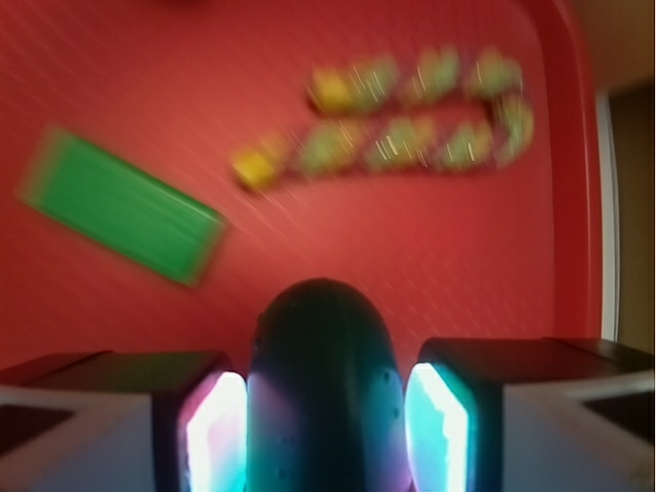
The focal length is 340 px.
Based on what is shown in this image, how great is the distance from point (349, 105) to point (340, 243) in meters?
0.053

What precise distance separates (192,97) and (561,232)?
0.564 ft

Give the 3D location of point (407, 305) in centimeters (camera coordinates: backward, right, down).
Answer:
(-13.9, 3.9, 2.3)

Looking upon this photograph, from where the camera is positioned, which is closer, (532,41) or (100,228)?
(100,228)

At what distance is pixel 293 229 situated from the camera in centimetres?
12.7

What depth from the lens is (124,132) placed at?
0.111 metres

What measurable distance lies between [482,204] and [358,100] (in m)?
0.070

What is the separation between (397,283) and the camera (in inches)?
5.39

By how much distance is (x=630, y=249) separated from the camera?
17.3 centimetres

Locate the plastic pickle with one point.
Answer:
[323, 379]

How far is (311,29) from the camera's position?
0.411 ft

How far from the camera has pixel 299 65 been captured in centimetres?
12.4

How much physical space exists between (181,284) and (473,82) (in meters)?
0.143

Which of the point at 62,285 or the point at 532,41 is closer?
the point at 62,285

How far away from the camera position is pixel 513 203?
0.149 metres

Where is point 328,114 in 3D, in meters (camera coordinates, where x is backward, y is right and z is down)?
(-0.129, 0.006, -0.052)

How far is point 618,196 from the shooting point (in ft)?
0.556
